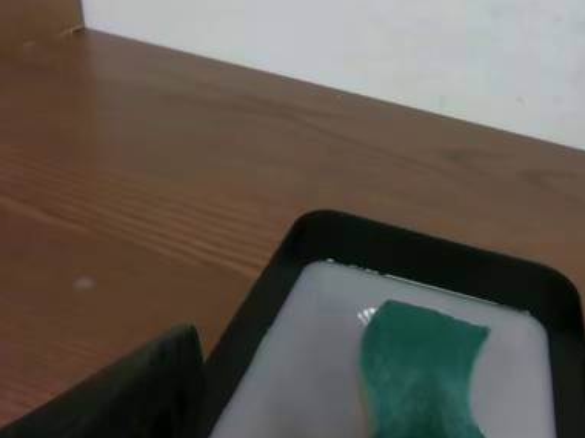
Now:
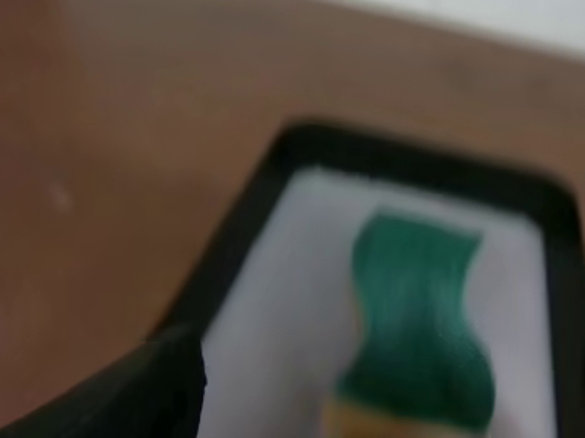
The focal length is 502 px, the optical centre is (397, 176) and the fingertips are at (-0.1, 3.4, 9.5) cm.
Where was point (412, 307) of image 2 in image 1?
[419, 398]
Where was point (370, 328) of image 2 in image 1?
[377, 418]
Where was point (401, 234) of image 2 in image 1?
[409, 320]
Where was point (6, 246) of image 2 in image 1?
[29, 330]
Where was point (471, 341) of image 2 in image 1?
out of view
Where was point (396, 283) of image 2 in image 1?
[403, 372]
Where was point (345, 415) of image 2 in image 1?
out of view
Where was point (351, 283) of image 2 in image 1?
[359, 373]
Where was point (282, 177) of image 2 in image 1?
[296, 265]
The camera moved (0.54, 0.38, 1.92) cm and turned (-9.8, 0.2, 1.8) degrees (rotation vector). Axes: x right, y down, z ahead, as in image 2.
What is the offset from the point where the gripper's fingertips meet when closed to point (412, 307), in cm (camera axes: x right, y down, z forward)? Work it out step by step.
In image 1: (419, 398)
Lens distortion: small
With the camera's turn undone = (419, 398) rotated by (9.8, -0.2, -1.8) degrees = (421, 301)
Disparity in x = 421 - 412 = 9 px, too small to triangulate
Depth by eye: about 23.9 cm
Right of the camera = (x - centre x) * depth / focal length = (412 - 397) * 23.9 / 502 = 0.7 cm
Down from the camera = (y - centre y) * depth / focal length = (307 - 176) * 23.9 / 502 = 6.2 cm
From the fingertips = (right, down, depth) - fingertips = (0.7, 6.2, 23.9) - (-0.1, 3.4, 9.5) = (0.8, 2.8, 14.4) cm
Between the fingers? no
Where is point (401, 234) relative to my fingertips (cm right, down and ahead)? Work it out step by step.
In image 1: (409, 320)
Lens distortion: small
With the camera's turn undone = (409, 320) rotated by (9.8, -0.2, -1.8) degrees = (410, 230)
Disparity in x = 410 - 401 = 9 px, too small to triangulate
Depth by eye: about 27.0 cm
Right of the camera = (x - centre x) * depth / focal length = (401 - 397) * 27.0 / 502 = 0.2 cm
Down from the camera = (y - centre y) * depth / focal length = (234 - 176) * 27.0 / 502 = 3.1 cm
From the fingertips = (right, down, depth) - fingertips = (0.2, 3.1, 27.0) - (-0.1, 3.4, 9.5) = (0.3, -0.3, 17.5) cm
Between the fingers? no
